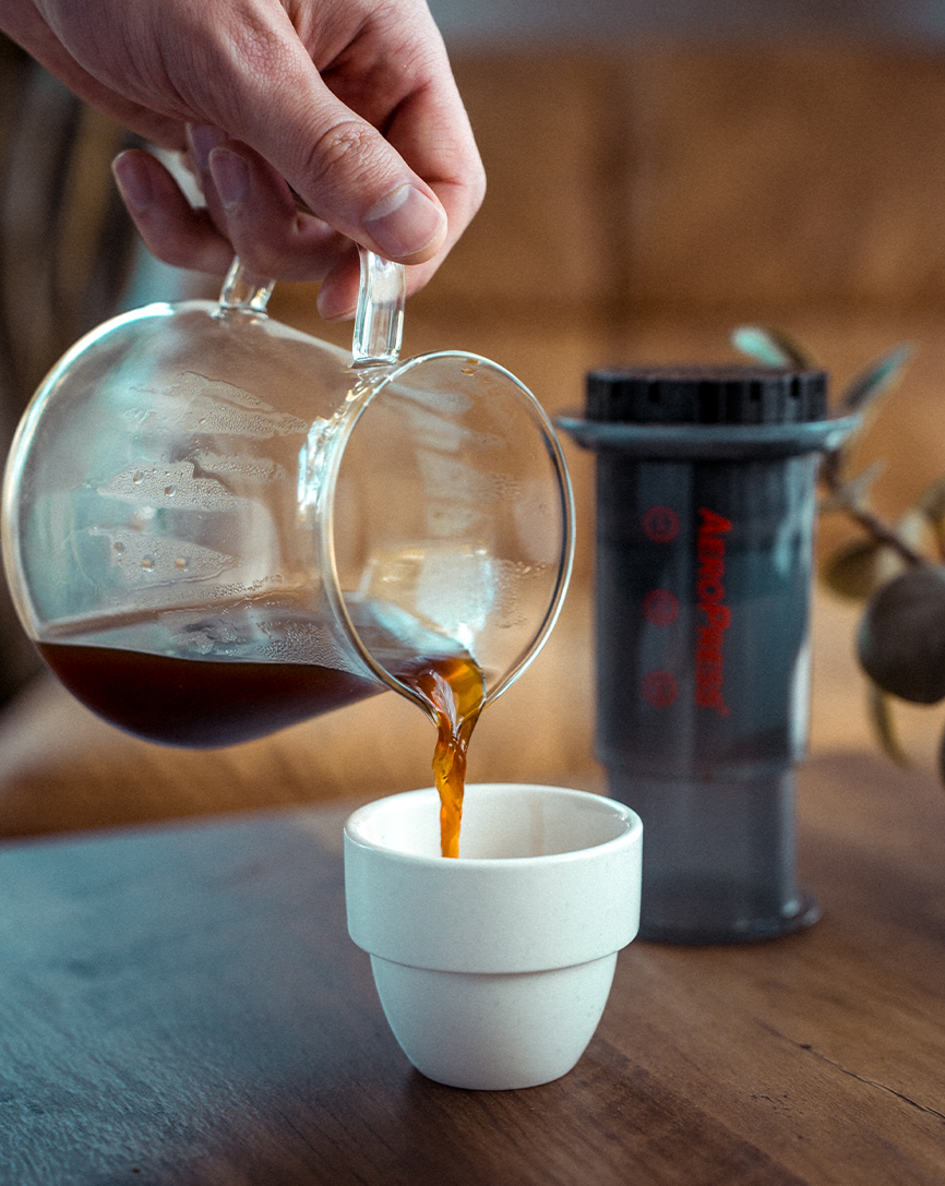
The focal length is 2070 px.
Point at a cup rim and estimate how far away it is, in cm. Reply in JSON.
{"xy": [493, 861], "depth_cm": 48.7}
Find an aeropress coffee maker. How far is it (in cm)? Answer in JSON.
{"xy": [706, 632], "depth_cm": 60.3}
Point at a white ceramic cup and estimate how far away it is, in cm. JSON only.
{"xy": [493, 925], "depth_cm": 49.0}
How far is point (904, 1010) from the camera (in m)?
0.553
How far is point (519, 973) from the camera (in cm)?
49.6
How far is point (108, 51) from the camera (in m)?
0.581
